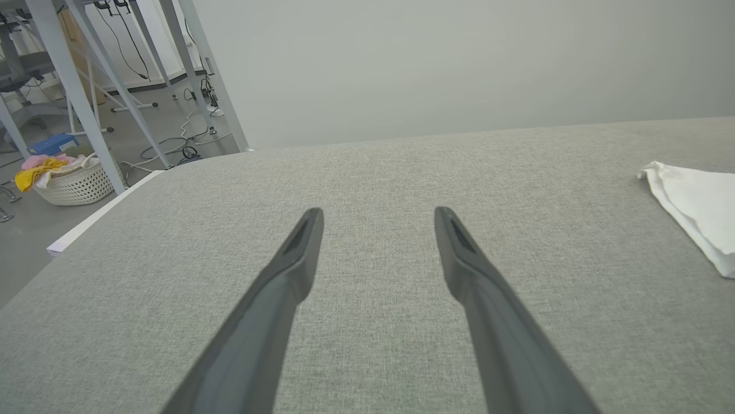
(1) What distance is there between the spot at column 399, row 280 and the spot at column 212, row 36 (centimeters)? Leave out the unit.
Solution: 60.0
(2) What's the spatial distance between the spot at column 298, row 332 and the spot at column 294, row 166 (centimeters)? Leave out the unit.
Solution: 21.9
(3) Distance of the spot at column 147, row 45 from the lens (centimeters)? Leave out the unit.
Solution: 193.8
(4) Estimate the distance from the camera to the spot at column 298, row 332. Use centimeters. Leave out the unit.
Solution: 17.3
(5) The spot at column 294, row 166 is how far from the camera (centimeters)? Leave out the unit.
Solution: 34.7
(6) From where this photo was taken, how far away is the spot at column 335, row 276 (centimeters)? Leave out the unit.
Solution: 20.1
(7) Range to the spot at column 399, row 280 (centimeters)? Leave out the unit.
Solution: 19.2
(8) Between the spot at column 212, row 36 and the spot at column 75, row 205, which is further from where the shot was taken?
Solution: spot at column 75, row 205
